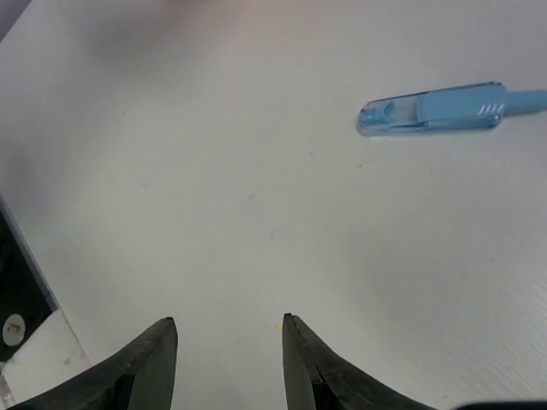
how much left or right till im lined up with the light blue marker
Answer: Compared with the fingertips, the light blue marker sits off to the side by 0.139 meters right.
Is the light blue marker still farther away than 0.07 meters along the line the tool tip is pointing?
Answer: yes
